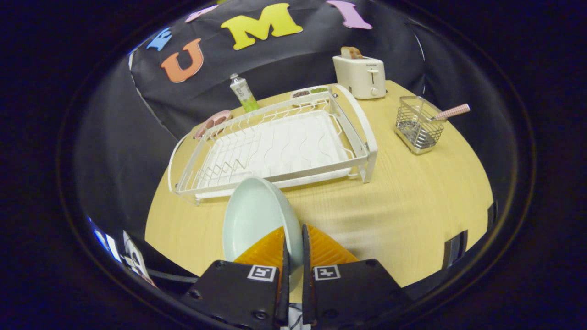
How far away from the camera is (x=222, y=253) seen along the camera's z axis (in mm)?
207

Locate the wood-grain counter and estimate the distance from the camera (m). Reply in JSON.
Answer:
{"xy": [403, 206], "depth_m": 0.188}

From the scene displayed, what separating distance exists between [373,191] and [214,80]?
89.3 cm

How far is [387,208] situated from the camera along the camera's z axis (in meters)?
0.20

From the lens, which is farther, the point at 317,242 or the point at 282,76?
the point at 282,76

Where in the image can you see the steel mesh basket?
(418,124)

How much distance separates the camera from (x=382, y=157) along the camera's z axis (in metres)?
0.27

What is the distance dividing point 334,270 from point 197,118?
3.441 feet

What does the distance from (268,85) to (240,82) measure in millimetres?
296

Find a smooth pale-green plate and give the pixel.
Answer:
(254, 220)

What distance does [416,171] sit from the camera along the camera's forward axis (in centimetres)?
22.4

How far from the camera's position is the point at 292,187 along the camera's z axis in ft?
0.88

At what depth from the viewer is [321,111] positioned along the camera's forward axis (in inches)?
16.32

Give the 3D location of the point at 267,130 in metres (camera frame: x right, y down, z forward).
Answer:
(-0.089, -0.124, 0.409)

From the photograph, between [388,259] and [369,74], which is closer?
[388,259]

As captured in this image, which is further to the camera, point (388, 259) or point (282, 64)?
point (282, 64)

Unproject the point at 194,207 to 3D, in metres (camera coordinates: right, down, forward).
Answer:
(-0.264, 0.115, 0.298)

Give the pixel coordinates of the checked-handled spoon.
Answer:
(451,112)

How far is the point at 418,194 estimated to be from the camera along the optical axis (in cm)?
19.3

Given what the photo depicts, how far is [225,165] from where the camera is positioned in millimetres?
355

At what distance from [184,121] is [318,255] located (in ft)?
3.65
